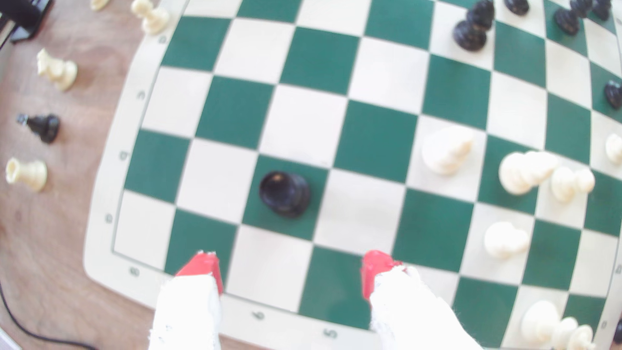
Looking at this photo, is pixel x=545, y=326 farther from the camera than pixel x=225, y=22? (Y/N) N.
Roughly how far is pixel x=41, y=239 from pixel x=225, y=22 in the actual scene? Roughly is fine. 187 mm.
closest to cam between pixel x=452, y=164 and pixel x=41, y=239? Pixel x=452, y=164.
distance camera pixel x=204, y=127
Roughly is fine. 197 mm.
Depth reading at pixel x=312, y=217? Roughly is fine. 190 mm.
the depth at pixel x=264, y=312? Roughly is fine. 187 mm.
